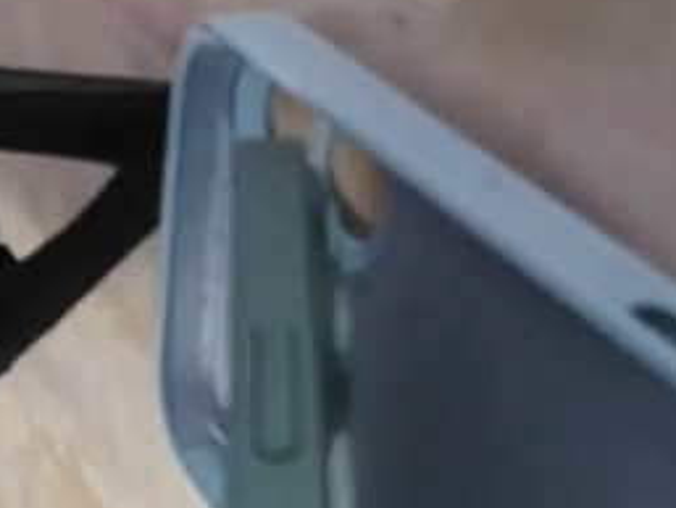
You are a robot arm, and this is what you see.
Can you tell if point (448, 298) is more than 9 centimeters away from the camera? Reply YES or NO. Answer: YES
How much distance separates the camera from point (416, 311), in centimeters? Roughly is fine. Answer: roughly 16 centimeters
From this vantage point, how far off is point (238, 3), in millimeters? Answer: roughly 198 millimeters
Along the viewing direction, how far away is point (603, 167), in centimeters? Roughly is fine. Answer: roughly 14 centimeters
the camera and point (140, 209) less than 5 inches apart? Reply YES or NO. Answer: NO
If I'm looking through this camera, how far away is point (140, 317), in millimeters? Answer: roughly 242 millimeters
